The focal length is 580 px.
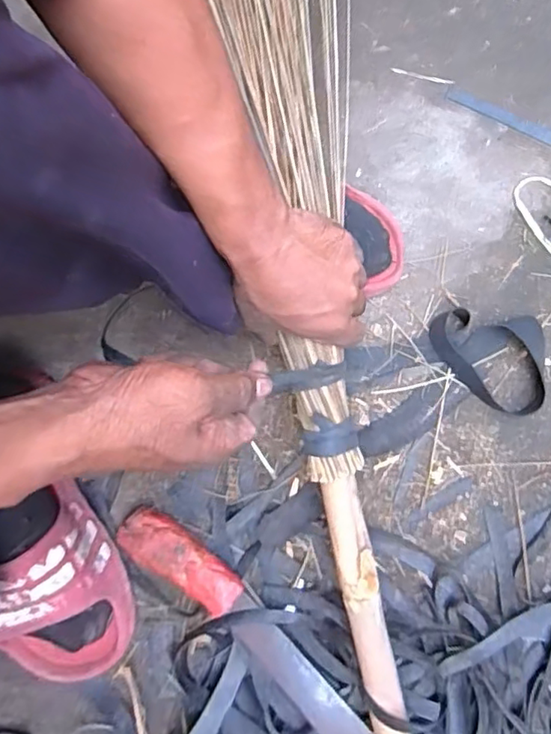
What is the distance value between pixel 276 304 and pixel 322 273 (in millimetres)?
41

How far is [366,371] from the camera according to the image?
57.2 centimetres

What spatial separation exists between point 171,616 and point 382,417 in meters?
0.26

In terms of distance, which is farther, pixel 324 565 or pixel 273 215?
pixel 324 565

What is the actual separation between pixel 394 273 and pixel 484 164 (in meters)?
0.15

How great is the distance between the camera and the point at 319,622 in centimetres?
58.7

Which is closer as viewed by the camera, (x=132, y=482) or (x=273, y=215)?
(x=273, y=215)

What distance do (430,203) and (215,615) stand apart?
0.42m

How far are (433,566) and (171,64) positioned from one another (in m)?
0.48

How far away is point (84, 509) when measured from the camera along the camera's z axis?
61.5 centimetres

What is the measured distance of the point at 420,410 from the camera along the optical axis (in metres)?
0.56

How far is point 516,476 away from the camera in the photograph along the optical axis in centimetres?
55.3

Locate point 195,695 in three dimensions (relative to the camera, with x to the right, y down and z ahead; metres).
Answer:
(-0.053, 0.264, 0.610)

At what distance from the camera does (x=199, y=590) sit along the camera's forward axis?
0.59 metres

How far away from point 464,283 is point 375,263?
0.313ft

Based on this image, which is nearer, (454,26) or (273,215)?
(273,215)

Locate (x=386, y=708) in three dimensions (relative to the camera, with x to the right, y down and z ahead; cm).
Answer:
(9.8, 25.2, 52.4)

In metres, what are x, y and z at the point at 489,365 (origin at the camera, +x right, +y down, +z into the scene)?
(0.212, -0.004, 0.548)

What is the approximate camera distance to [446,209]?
546 millimetres

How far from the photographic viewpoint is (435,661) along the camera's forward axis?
560 millimetres

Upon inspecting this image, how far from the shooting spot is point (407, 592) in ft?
1.91
